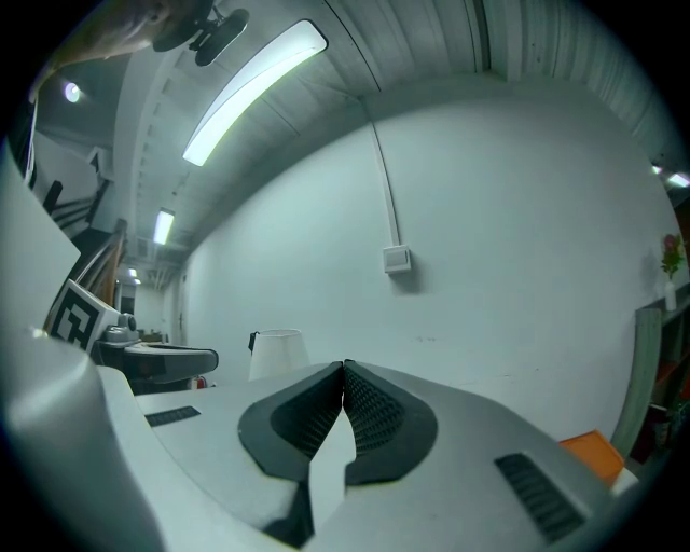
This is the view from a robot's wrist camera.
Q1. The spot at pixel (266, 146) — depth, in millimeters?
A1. The depth is 1109 mm.

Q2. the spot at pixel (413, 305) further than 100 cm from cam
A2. Nope.

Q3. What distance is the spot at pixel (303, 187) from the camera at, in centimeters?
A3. Approximately 87.7 cm.

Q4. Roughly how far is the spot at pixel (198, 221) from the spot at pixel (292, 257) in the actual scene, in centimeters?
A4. It's about 237.7 cm.

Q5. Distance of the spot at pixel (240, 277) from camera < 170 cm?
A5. Yep.

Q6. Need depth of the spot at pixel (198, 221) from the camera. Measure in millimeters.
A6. 1912 mm.

